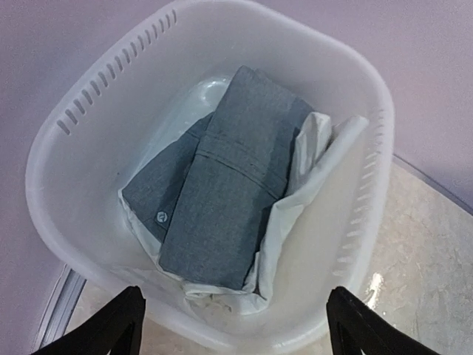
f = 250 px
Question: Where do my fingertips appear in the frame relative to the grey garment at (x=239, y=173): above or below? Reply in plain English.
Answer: In the frame, the fingertips are below the grey garment at (x=239, y=173).

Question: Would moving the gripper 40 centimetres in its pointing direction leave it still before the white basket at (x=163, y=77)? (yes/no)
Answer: No.

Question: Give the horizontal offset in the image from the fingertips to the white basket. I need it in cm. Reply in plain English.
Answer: The left/right gap between the gripper fingers and the white basket measures 8.8 centimetres to the left.

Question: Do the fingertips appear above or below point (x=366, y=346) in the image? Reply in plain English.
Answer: In the image, the fingertips are above point (x=366, y=346).

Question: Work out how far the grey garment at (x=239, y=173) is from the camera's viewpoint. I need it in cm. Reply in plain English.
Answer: Along the camera's viewing axis, the grey garment at (x=239, y=173) is 26.2 centimetres out.

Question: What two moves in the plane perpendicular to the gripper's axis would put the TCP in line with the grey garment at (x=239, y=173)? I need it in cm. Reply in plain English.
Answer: Aligning the claw with the grey garment at (x=239, y=173) in the gripper's frame takes 0.4 centimetres to the right and 2.3 centimetres down.

